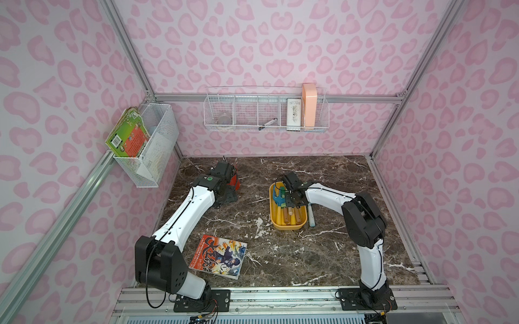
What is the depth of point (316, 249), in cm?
87.5
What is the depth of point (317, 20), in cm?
76.5
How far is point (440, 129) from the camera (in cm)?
81.6
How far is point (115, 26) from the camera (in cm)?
73.0
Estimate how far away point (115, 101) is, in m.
0.758
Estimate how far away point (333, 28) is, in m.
0.784
